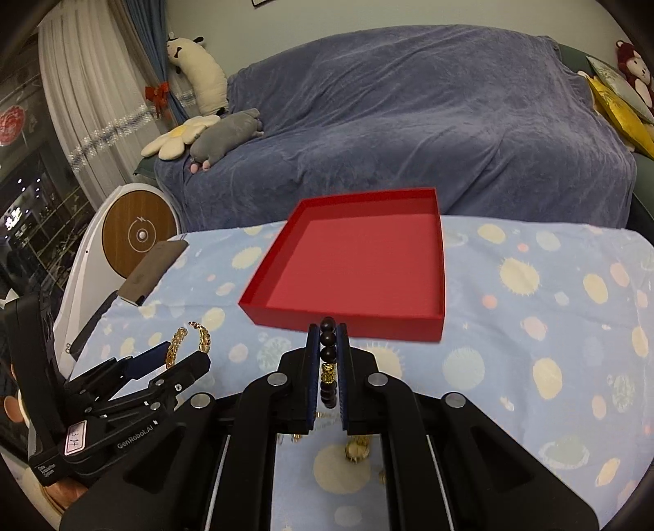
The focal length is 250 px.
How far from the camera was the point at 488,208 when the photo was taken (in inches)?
26.46

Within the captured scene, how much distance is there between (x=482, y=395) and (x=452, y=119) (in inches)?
35.35

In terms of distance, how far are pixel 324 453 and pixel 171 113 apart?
6.349 ft

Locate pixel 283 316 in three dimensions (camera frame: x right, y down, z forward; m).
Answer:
(-0.051, 0.060, 0.286)

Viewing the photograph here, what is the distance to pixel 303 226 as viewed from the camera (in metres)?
0.454

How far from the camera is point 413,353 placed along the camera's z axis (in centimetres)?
24.4

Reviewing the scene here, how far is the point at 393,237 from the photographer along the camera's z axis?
1.253 ft

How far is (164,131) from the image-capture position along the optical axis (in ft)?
4.234

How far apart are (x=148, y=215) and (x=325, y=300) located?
1143mm

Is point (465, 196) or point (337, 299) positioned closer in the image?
point (337, 299)

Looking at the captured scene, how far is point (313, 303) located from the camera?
33.4 centimetres

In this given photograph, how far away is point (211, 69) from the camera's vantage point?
4.142 feet

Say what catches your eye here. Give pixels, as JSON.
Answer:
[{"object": "dark bead bracelet", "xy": [328, 351]}]

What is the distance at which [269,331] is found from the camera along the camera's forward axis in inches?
12.46

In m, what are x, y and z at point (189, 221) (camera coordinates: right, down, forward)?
(-0.730, -0.232, 1.185)

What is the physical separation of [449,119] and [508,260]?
0.709 meters

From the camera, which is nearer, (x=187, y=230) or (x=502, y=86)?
(x=502, y=86)

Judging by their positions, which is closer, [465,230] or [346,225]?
[465,230]
